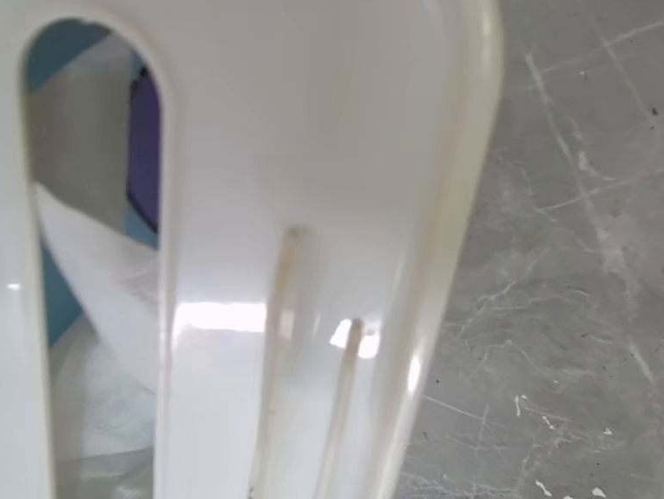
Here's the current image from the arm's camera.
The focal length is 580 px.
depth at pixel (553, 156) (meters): 0.192
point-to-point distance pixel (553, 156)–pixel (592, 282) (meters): 0.048
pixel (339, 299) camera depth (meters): 0.117
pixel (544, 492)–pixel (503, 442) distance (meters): 0.032
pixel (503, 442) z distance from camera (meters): 0.242
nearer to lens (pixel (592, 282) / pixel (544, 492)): pixel (592, 282)
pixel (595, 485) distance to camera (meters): 0.247
